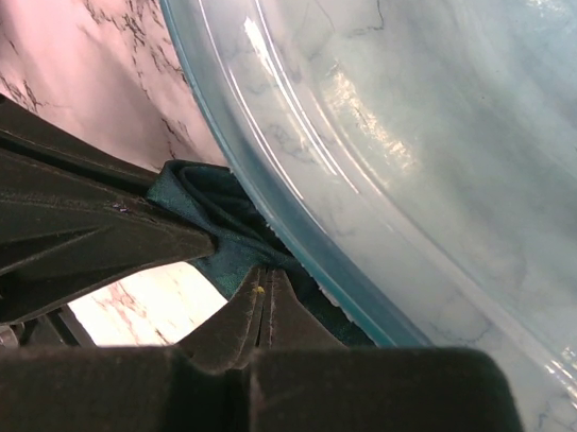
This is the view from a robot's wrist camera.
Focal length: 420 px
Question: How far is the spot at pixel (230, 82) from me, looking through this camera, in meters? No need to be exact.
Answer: 0.15 m.

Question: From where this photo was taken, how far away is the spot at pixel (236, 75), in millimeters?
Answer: 151 mm.

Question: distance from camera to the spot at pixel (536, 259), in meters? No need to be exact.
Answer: 0.12 m.

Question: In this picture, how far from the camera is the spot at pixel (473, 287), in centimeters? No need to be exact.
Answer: 13 cm.

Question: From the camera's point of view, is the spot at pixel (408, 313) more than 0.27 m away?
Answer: No.

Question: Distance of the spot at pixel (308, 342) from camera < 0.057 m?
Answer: No.

